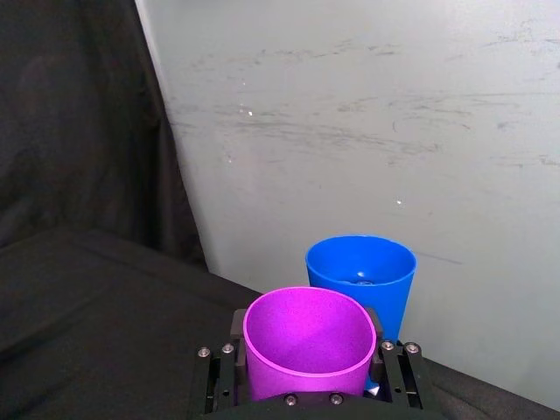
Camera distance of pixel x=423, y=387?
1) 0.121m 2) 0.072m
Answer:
1
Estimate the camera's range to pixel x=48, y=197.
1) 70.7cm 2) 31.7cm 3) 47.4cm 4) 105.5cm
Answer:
1
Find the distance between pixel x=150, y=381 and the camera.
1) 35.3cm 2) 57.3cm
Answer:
1
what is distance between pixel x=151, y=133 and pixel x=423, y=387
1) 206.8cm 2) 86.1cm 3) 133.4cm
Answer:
2
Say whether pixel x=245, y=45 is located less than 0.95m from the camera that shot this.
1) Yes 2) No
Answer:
1
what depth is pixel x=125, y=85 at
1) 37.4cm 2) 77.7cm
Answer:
2
